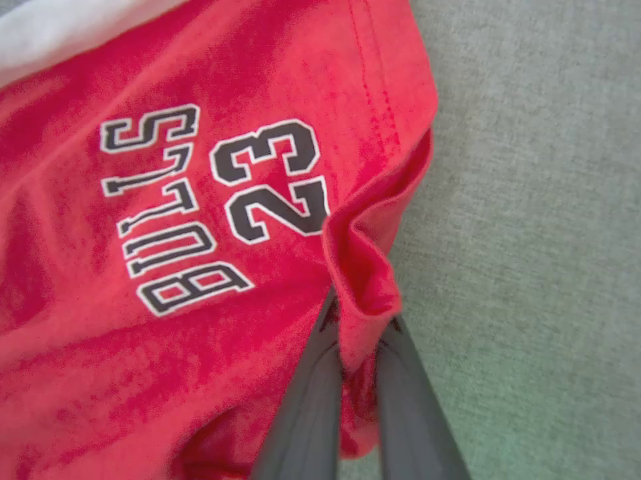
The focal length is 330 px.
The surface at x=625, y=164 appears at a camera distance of 3.7 inches.
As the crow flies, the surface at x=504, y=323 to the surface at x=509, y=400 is 0.9 inches.
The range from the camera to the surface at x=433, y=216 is 3.9 inches.
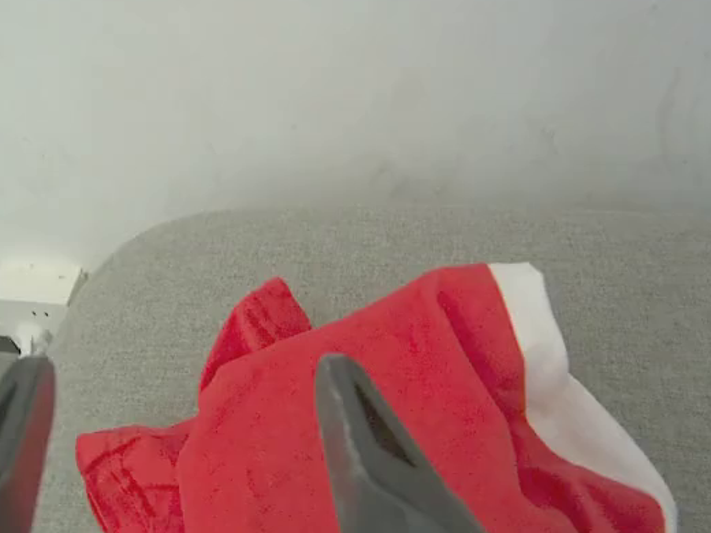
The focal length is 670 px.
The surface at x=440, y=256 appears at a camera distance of 14.0 inches.
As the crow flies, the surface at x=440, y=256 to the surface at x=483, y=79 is 4.7 inches.
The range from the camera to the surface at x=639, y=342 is 12.1 inches.
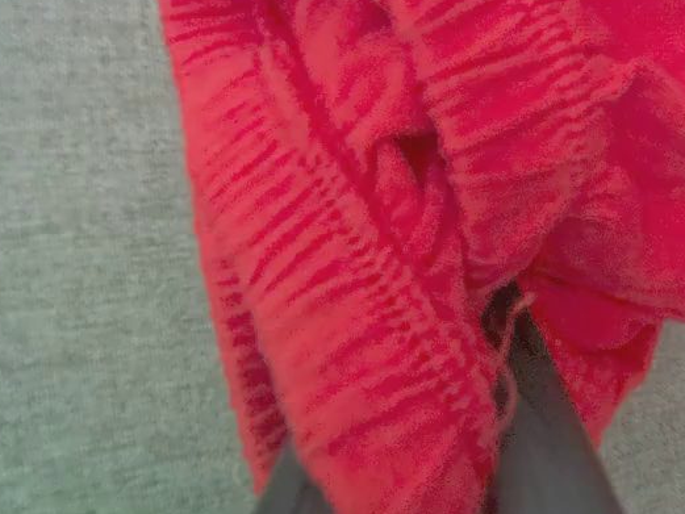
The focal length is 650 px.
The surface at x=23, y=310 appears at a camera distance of 4.0 inches.
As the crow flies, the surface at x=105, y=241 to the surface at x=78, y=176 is 0.4 inches.
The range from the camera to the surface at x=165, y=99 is 4.2 inches.
